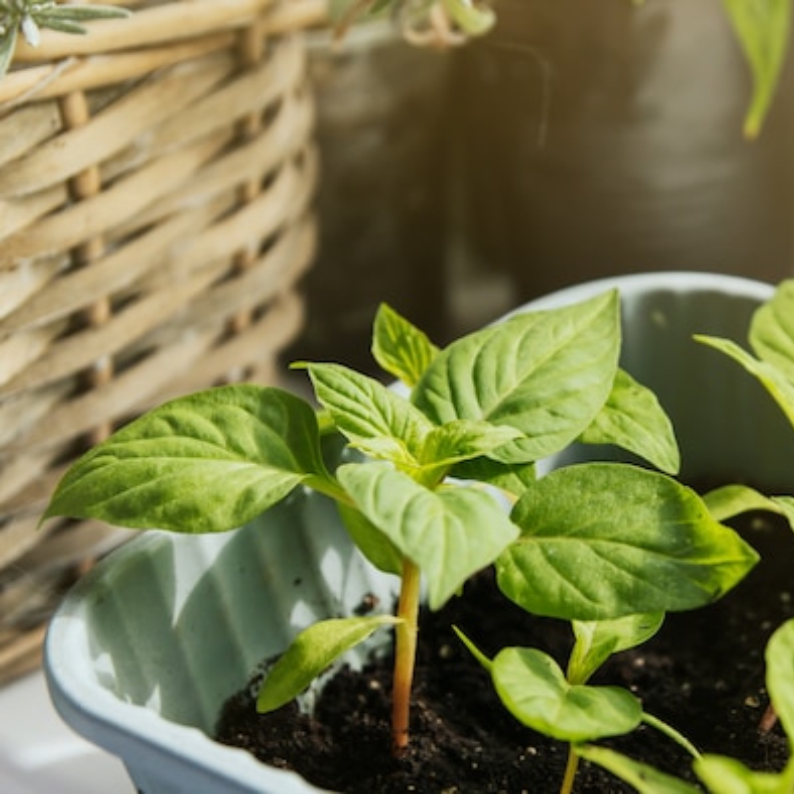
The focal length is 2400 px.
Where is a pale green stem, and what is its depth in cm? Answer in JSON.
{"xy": [406, 651], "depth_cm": 45.5}
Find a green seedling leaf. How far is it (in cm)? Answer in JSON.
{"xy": [198, 462], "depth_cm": 42.6}
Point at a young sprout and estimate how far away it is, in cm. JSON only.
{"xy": [436, 480], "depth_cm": 43.0}
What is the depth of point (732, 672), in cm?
50.3
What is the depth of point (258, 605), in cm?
48.3
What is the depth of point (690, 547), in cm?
41.5
